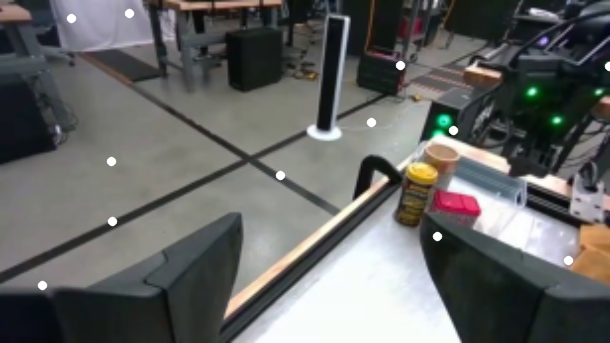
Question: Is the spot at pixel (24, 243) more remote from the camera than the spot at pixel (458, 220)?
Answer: Yes.

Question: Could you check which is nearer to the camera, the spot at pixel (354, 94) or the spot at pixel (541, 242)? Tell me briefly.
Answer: The spot at pixel (541, 242) is in front.

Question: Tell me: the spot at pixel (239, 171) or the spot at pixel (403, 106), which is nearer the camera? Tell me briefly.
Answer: The spot at pixel (239, 171) is in front.

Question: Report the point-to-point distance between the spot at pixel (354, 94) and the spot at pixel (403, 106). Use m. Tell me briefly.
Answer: Around 0.57 m, point to point.

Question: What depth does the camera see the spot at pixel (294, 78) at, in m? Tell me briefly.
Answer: 3.94 m from the camera.

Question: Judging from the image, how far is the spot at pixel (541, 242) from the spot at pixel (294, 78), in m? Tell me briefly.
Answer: I get 3.70 m.

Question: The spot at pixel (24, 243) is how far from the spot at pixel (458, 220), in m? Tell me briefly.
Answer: Around 1.95 m, point to point.

